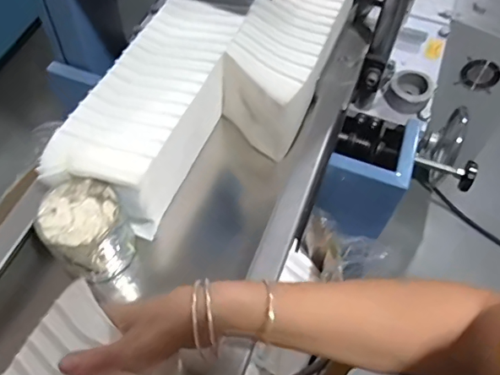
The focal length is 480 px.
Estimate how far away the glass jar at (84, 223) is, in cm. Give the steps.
Endpoints: (60, 184), (112, 278)
Real size: about 12.0 cm
Size in the image = sqrt((112 - 60)^2 + (278 - 184)^2) = 107 px
Depth = focal length * real size / size in the image = 480 * 12.0 / 107 = 53.8 cm
